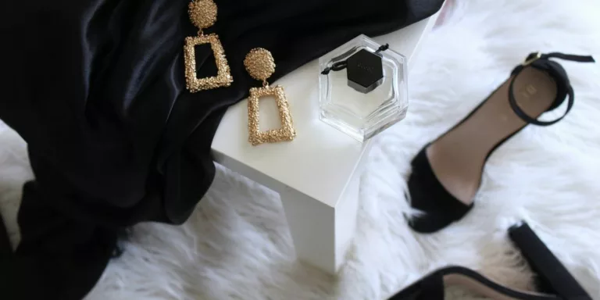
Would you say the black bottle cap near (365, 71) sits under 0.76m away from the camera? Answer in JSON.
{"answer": true}

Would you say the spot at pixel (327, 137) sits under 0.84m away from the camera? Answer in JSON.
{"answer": true}

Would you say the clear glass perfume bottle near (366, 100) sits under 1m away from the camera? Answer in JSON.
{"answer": true}

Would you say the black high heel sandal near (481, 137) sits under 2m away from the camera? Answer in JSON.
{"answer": true}

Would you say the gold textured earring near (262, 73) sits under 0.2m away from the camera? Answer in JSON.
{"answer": false}

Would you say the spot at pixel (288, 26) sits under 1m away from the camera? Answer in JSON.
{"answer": true}

